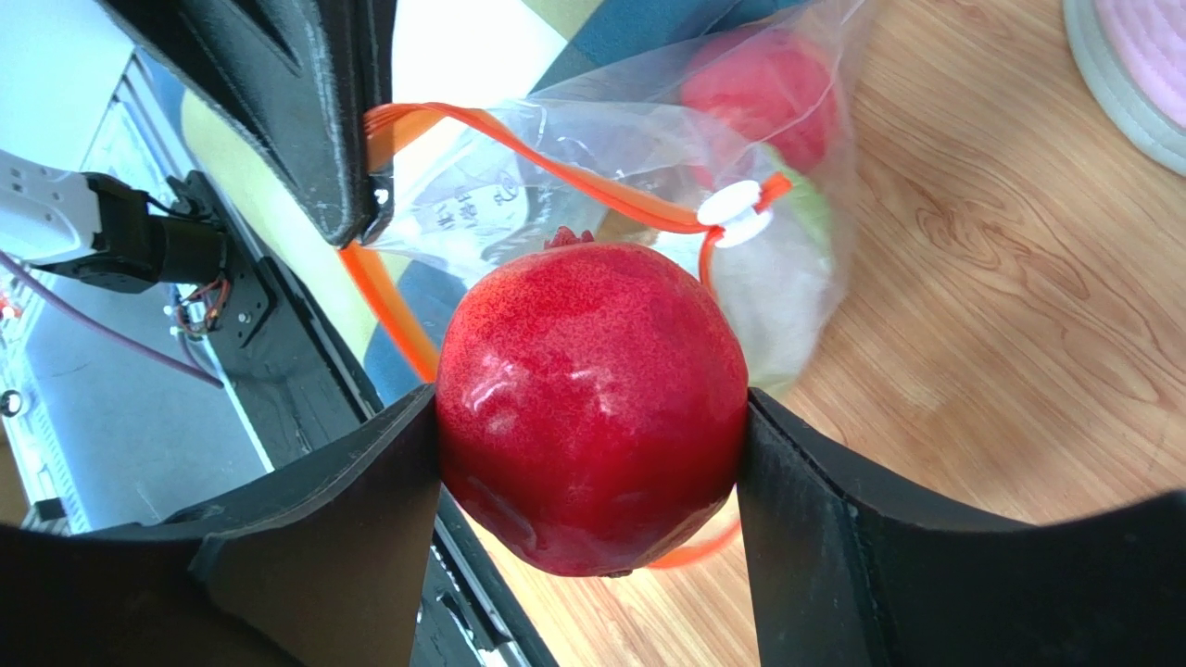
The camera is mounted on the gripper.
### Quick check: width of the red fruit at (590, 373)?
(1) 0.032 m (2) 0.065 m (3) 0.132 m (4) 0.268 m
2

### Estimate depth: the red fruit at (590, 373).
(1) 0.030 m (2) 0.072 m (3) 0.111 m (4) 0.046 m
3

